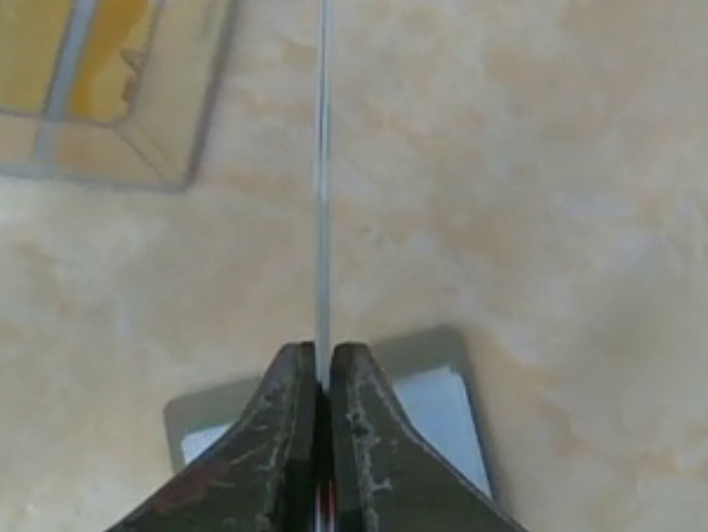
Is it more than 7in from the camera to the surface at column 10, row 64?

Yes.

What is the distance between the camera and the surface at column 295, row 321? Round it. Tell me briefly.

Roughly 14in.

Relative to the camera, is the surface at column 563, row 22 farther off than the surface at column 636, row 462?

Yes.

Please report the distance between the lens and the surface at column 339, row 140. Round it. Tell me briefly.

It's 15in away.

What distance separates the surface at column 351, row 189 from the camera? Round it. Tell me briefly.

15in or so.

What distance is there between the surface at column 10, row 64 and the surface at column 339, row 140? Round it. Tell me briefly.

Roughly 6in in a straight line.

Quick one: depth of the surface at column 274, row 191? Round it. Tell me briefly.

About 15in.

